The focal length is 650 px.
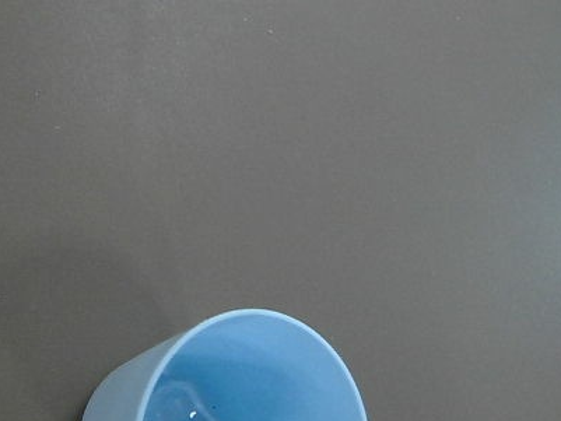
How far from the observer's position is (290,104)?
32.9 cm

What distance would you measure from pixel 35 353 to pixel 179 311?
0.059 meters

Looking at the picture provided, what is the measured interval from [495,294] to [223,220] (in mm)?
175

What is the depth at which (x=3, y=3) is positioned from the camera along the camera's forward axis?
25.8cm

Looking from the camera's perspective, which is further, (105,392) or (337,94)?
(337,94)

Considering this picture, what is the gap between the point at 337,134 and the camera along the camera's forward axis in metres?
0.342

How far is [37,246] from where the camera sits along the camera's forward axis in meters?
0.243

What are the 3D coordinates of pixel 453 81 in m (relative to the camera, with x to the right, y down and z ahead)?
(0.107, -0.080, 0.405)

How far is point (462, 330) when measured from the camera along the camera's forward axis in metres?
0.355

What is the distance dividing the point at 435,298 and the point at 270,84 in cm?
14.1

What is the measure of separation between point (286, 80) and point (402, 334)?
141mm

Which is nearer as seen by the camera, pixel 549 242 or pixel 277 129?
pixel 277 129

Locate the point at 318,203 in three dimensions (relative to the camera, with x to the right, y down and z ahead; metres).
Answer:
(0.019, -0.004, 0.323)

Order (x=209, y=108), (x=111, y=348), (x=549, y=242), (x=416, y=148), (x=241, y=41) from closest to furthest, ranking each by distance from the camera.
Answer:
1. (x=111, y=348)
2. (x=209, y=108)
3. (x=241, y=41)
4. (x=416, y=148)
5. (x=549, y=242)

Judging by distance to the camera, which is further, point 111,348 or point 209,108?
point 209,108

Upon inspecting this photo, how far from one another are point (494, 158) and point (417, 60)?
0.077 m

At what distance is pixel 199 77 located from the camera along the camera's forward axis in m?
0.302

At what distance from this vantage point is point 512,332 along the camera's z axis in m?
0.376

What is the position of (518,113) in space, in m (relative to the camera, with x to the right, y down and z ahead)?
(0.155, -0.064, 0.433)

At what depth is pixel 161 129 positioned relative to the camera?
285mm

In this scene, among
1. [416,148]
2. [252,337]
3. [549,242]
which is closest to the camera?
[252,337]

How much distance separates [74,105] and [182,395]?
0.409ft

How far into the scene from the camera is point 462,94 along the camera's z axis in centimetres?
40.7
